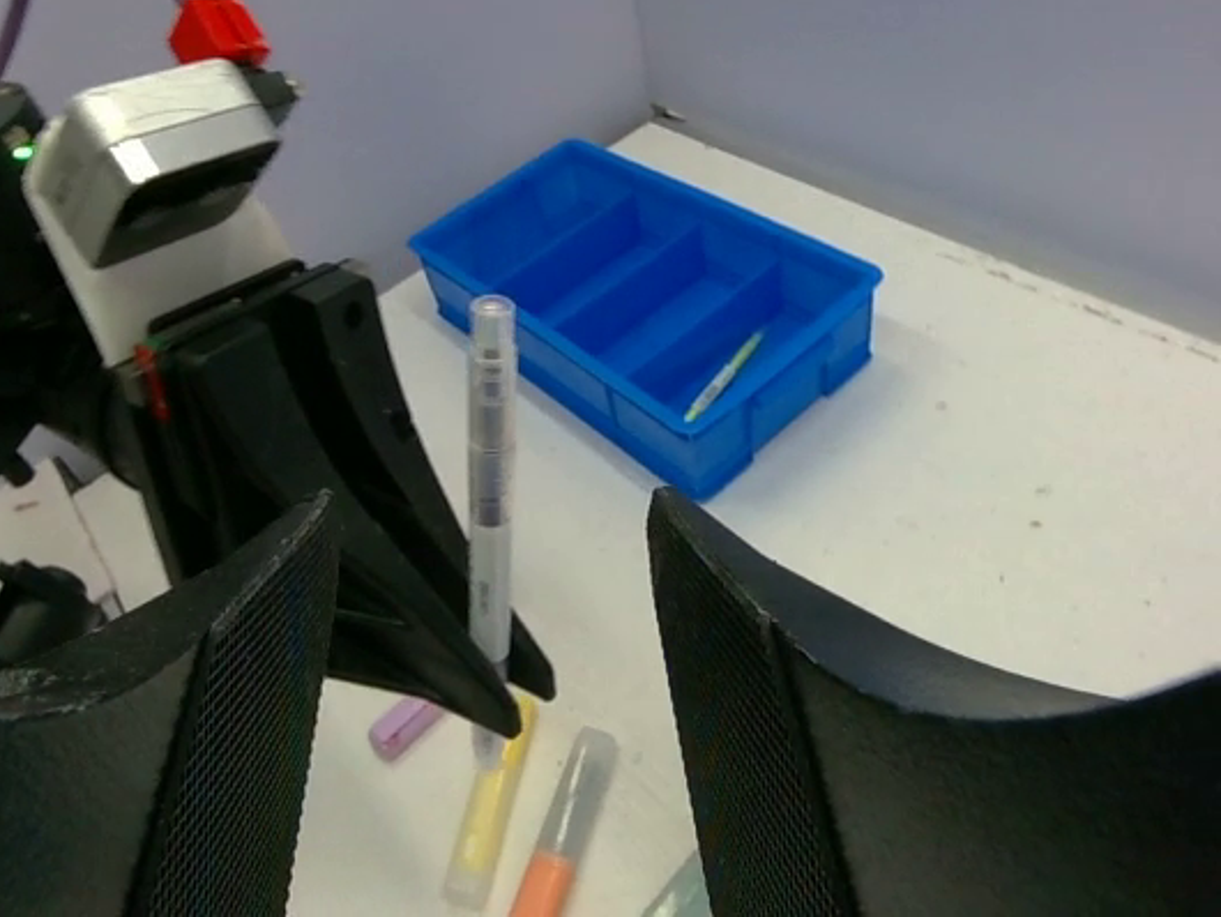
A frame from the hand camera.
A straight line from the pen at pixel (x=491, y=351) to the blue tray at pixel (x=639, y=277) would be 57.0 centimetres long.
Edge to edge, the blue tray at pixel (x=639, y=277) spans 20.8 centimetres.
For the pen at pixel (x=491, y=351) versus the blue tray at pixel (x=639, y=277), closer to the camera is the pen.
